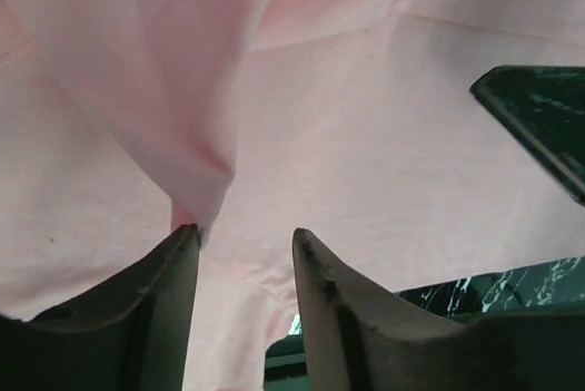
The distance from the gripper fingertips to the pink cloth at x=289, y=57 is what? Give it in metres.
About 0.097 m
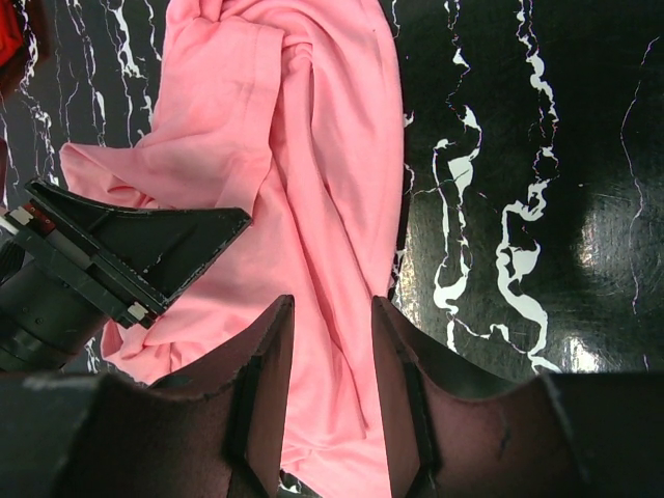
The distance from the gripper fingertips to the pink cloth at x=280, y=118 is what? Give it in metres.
About 0.173 m
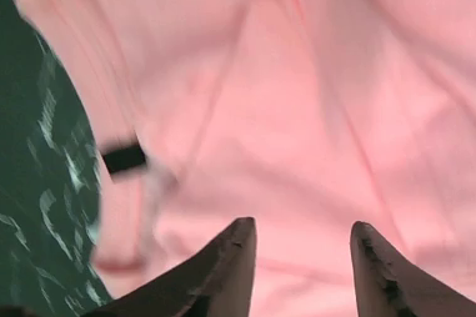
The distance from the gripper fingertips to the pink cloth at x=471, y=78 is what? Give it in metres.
About 0.102 m
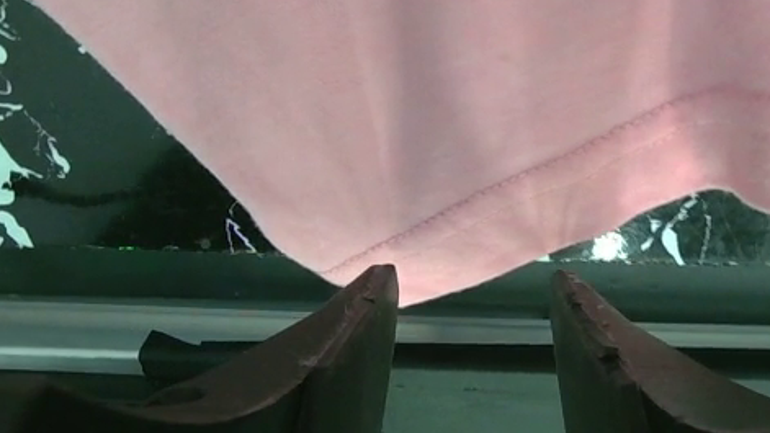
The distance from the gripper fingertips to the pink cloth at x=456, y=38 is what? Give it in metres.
About 0.057 m
